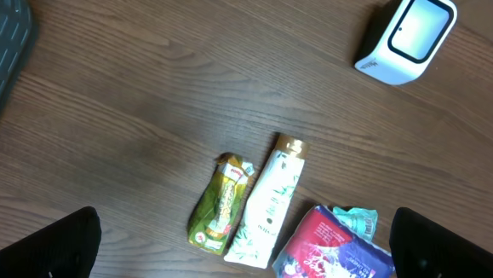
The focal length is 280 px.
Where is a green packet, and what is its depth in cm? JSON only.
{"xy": [214, 215], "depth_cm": 38.4}
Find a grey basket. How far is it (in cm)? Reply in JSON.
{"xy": [2, 29], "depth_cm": 29.8}
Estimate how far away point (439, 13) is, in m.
0.387
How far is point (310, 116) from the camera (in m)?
0.451
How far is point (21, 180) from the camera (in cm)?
37.5
